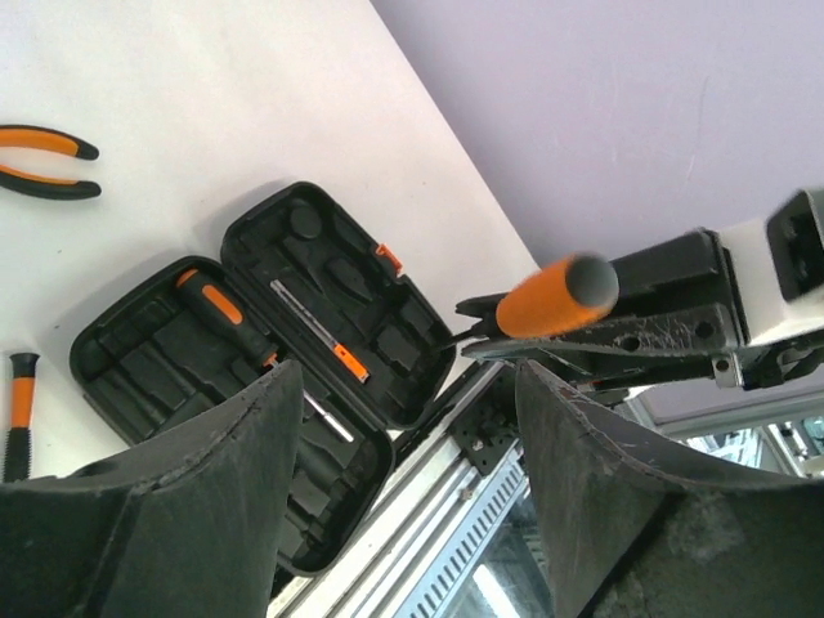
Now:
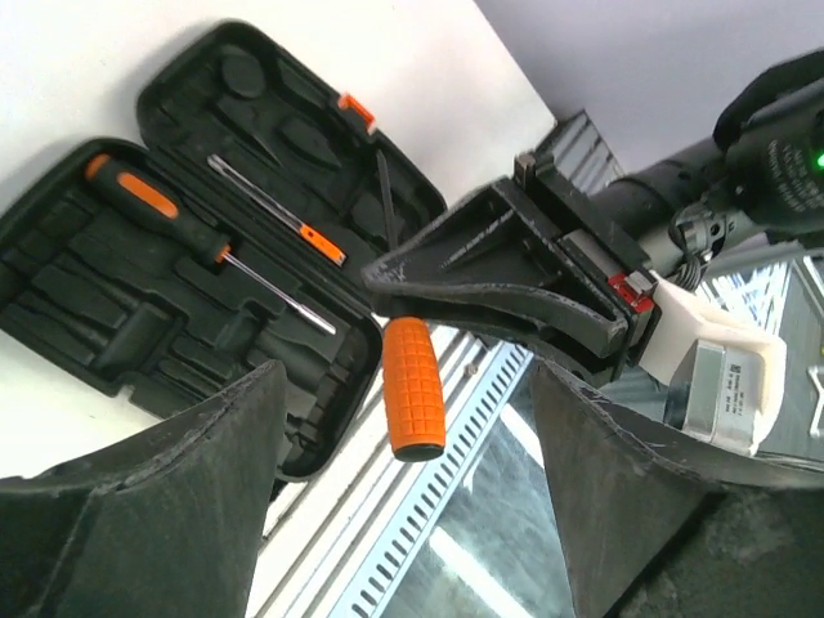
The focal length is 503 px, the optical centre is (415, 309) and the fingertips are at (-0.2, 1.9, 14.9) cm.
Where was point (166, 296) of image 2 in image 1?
[219, 388]
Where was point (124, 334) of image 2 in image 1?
[179, 415]
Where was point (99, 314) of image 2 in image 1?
[165, 396]
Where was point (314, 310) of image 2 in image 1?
[337, 418]
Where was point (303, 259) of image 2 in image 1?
[334, 373]
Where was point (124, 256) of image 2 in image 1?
[193, 351]
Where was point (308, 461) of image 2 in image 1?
[313, 560]
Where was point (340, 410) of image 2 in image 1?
[348, 513]
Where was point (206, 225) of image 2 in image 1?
[261, 335]
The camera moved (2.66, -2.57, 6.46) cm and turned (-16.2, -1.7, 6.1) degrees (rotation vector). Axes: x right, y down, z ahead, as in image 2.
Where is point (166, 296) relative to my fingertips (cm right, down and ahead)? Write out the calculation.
Same point in image 1: (219, 388)
Lens distortion: small
Without the rotation = (219, 388) rotated by (16.2, 1.7, -6.1) degrees = (240, 264)
Shift in x = 240 − 166 = 74 px
Pixels from centre = 240 − 415 = -175 px
Depth = (focal length × move right − pixels from centre × move ahead) / shift = (503 × 2.66 − (-175) × 6.46) / 74 = (1337.98 − (-1130.5)) / 74 = 2468.48 / 74 = 33.4 cm
Right of the camera ≈ -16.7 cm
Down from the camera ≈ -0.9 cm
From the fingertips = (right, down, depth) − fingertips = (-16.7, -0.9, 33.4) − (-0.2, 1.9, 14.9) = (-16.5, -2.8, 18.5) cm
Would closing now pinch that exact spot? no
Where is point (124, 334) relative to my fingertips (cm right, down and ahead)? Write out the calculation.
Same point in image 1: (179, 415)
Lens distortion: small
Without the rotation = (179, 415) rotated by (16.2, 1.7, -6.1) degrees = (207, 294)
Shift in x = 207 − 124 = 83 px
Pixels from centre = 207 − 415 = -208 px
Depth = (focal length × move right − pixels from centre × move ahead) / shift = (503 × 2.66 − (-208) × 6.46) / 83 = (1337.98 − (-1343.68)) / 83 = 2681.66 / 83 = 32.3 cm
Right of the camera ≈ -18.9 cm
Down from the camera ≈ 1.6 cm
From the fingertips = (right, down, depth) − fingertips = (-18.9, 1.6, 32.3) − (-0.2, 1.9, 14.9) = (-18.7, -0.3, 17.4) cm
Would closing now pinch that exact spot? no
